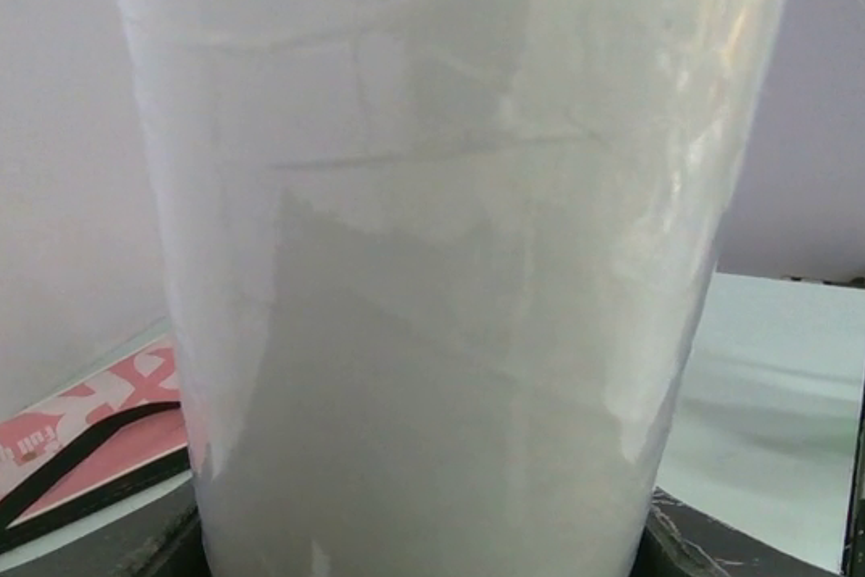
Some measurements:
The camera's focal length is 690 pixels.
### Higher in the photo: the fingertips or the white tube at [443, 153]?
the white tube at [443, 153]

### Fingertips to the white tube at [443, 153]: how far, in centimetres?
roughly 10.0 centimetres

